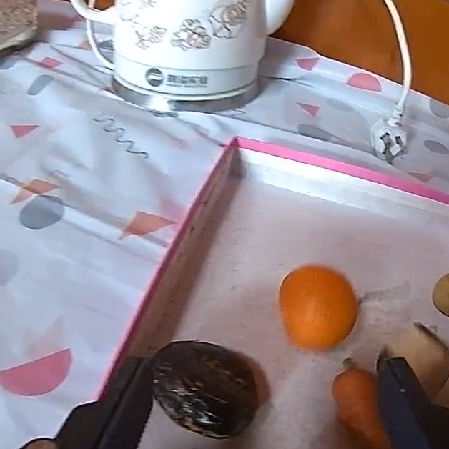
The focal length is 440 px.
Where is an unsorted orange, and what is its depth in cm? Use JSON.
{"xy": [316, 298], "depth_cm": 19.3}
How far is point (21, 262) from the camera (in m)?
0.23
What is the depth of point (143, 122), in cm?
34.8
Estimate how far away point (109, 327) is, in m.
0.21
